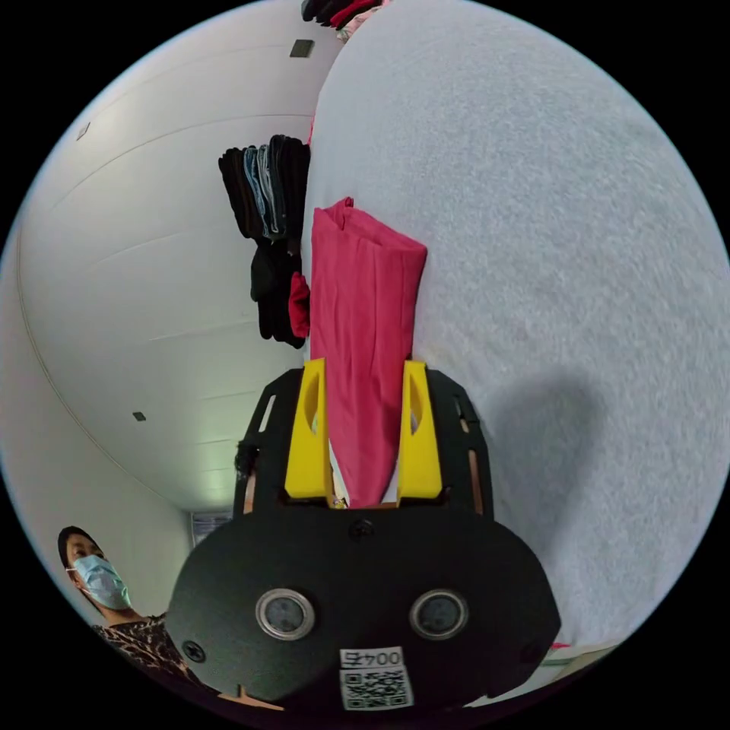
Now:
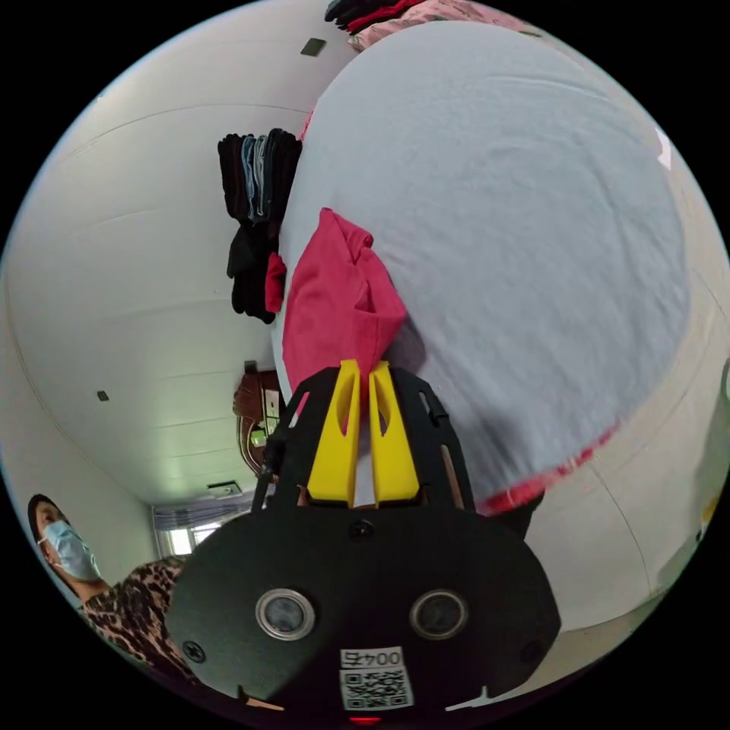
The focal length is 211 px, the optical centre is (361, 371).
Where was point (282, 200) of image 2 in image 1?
[297, 213]
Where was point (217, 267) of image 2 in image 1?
[242, 289]
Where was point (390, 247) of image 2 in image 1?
[443, 291]
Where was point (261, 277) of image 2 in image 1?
[285, 300]
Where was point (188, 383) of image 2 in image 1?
[226, 404]
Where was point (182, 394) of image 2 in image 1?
[221, 414]
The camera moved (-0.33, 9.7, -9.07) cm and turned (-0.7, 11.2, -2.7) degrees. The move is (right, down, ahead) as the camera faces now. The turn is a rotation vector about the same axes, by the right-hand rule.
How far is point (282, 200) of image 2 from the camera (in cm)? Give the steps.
Same point in image 1: (297, 213)
Lens distortion: too large to triangulate
Depth ~ 67.9 cm
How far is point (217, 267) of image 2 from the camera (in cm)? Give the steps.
Same point in image 1: (242, 289)
Lens distortion: too large to triangulate
Depth ~ 101.1 cm
